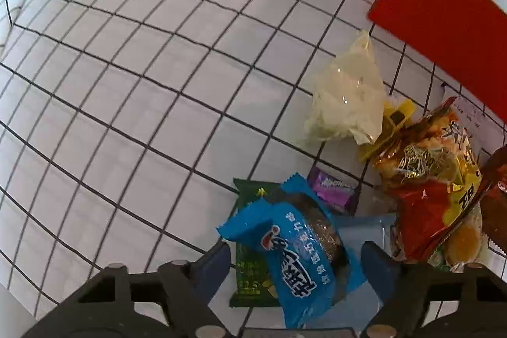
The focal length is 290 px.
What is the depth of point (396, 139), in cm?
17.9
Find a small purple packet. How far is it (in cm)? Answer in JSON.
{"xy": [334, 193], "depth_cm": 21.4}
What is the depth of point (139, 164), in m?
0.195
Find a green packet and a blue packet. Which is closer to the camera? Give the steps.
Green packet: pixel (255, 288), depth ≈ 18.2 cm
Blue packet: pixel (289, 226), depth ≈ 15.0 cm
Comparison: 15.0 < 18.2
Answer: blue packet
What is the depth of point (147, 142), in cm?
19.8
